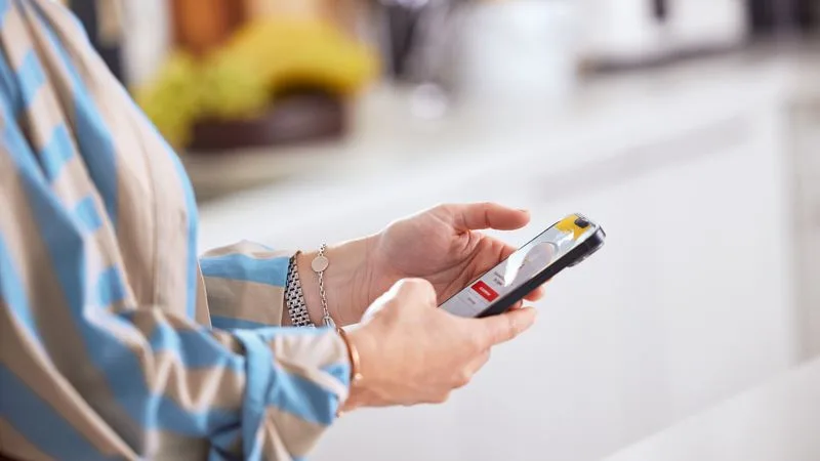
need distance the silver chain bracelet at <320, 276> to the smartphone at <529, 268>
No need to be exact. -> 0.2 meters
